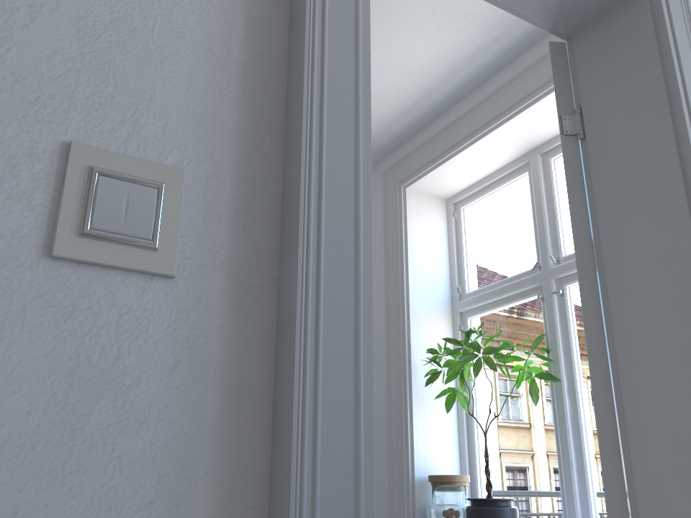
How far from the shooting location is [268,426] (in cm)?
68

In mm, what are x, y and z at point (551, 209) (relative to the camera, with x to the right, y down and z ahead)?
(996, -239, 3101)

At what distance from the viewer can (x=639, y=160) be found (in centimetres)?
135

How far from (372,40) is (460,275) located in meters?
1.39

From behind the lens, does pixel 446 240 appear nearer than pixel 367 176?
No

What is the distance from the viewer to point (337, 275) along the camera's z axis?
0.73 meters

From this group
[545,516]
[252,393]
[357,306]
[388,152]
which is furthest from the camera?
[388,152]

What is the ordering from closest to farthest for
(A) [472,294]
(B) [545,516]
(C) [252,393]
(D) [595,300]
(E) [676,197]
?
(C) [252,393] < (E) [676,197] < (D) [595,300] < (B) [545,516] < (A) [472,294]

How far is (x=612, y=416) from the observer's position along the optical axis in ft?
4.23

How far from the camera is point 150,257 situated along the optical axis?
667 mm

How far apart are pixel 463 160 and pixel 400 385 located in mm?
1223

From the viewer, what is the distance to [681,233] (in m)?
1.23

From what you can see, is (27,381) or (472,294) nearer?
(27,381)

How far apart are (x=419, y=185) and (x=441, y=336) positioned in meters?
0.86

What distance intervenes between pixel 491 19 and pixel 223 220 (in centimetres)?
239

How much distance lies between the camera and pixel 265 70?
828mm

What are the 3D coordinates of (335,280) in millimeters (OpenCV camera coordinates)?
(-11, 25, 729)

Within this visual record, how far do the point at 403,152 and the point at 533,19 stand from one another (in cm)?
219

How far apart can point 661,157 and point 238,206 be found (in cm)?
96

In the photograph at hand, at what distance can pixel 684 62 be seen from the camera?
1.35m

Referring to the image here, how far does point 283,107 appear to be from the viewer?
32.5 inches

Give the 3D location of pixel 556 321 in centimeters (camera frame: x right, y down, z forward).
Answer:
(96, 28, 291)
